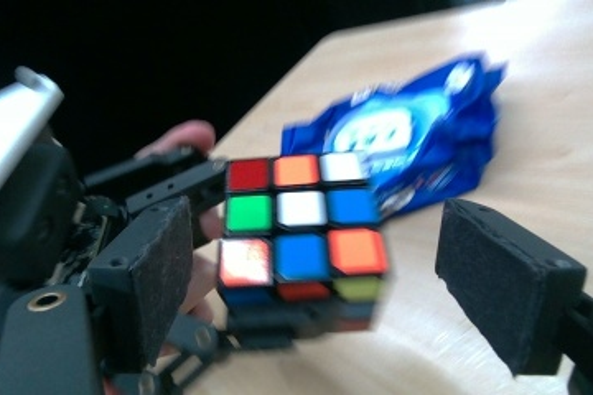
I need the width of the colour puzzle cube at (305,265).
a. 8.4 centimetres b. 3.5 centimetres c. 5.4 centimetres
c
Determine whether the blue wet-wipe pack at (415,127) or the colour puzzle cube at (305,265) is closer to the camera.
a. the blue wet-wipe pack b. the colour puzzle cube
b
